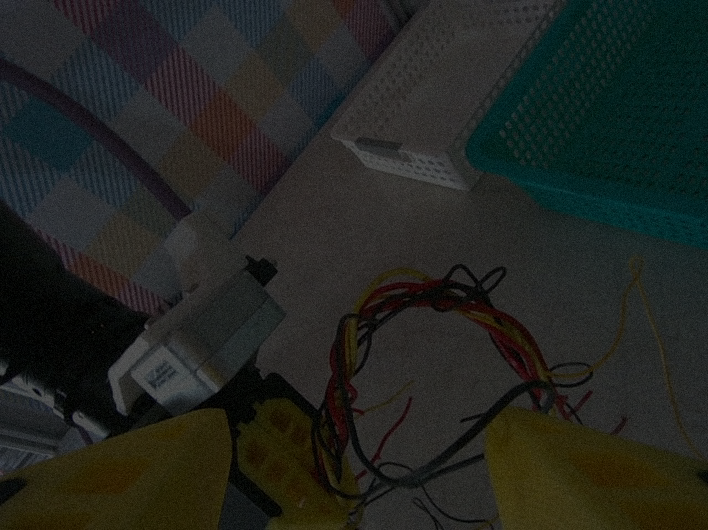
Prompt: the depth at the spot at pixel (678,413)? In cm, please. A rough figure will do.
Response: about 30 cm

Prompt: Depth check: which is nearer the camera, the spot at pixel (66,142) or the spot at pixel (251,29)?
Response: the spot at pixel (66,142)

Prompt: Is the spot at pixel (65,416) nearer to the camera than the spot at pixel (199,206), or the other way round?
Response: the spot at pixel (65,416)

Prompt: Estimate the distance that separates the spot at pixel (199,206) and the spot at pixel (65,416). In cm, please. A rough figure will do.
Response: about 61 cm

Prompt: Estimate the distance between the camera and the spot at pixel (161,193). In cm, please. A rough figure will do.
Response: about 17 cm

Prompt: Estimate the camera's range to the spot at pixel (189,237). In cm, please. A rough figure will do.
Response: about 16 cm

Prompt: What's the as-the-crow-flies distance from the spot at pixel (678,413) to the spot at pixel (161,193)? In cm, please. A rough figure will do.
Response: about 36 cm

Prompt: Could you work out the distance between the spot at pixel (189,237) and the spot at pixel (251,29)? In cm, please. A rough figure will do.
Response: about 69 cm

